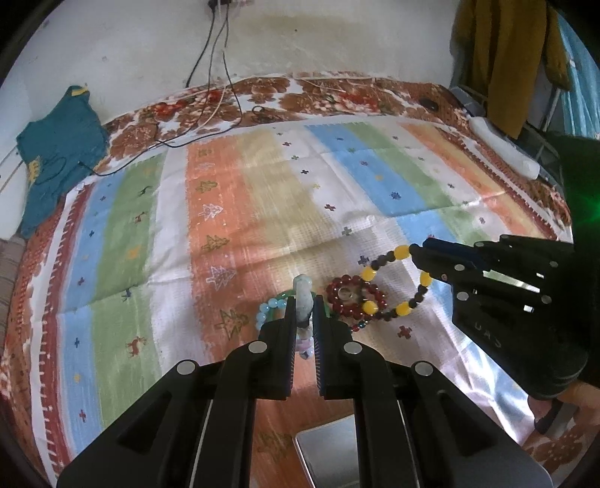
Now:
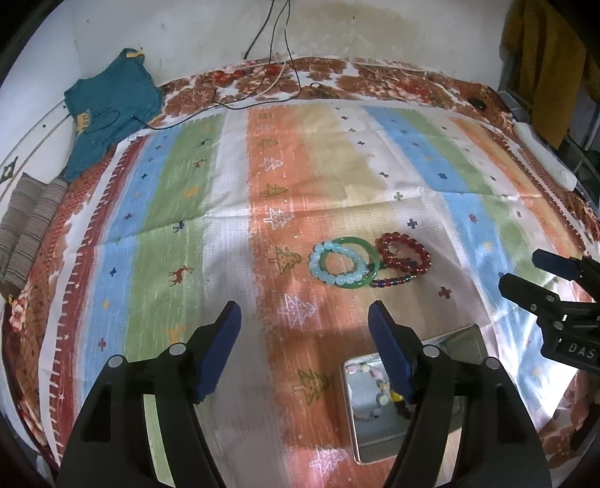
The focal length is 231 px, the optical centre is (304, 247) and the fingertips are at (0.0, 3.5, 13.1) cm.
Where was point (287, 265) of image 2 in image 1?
[234, 329]
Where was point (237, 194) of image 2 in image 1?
[179, 252]
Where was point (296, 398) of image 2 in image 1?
[263, 459]
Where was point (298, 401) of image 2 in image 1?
[266, 462]
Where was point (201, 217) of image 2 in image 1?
[145, 284]
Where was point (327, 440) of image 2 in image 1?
out of view
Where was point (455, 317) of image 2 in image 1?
[419, 356]
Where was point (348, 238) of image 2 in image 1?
[294, 290]
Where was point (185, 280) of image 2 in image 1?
[141, 352]
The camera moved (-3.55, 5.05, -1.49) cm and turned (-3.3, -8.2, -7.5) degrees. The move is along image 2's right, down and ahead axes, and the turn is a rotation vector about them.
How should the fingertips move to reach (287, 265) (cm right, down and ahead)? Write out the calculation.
In image 1: (234, 329)
Lens distortion: too large to triangulate
Depth by eye ≈ 27.8 cm
Right of the camera = (x - centre x) × depth / focal length = (287 - 304) × 27.8 / 231 = -2.0 cm
Down from the camera = (y - centre y) × depth / focal length = (265 - 247) × 27.8 / 231 = 2.2 cm
Offset = (right, down, depth) - fingertips = (-2.0, 2.2, 27.8) - (0.0, 3.5, 13.1) = (-2.0, -1.3, 14.7) cm
Between the fingers? no
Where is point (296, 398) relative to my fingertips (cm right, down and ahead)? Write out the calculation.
In image 1: (263, 459)
Lens distortion: too large to triangulate
Depth by eye ≈ 18.7 cm
Right of the camera ≈ -0.8 cm
Down from the camera ≈ 14.4 cm
Offset = (right, down, depth) - fingertips = (-0.8, 14.4, 18.7) - (0.0, 3.5, 13.1) = (-0.8, 10.9, 5.6) cm
Between the fingers? no
